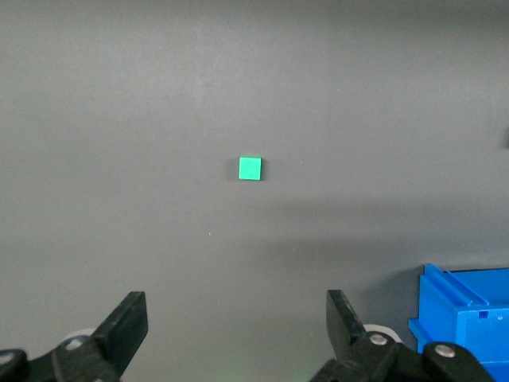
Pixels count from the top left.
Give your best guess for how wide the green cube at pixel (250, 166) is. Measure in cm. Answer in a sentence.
The green cube at pixel (250, 166) is roughly 3.8 cm across.
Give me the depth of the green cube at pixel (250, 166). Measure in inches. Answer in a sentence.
The green cube at pixel (250, 166) sits 20.5 in from the camera.
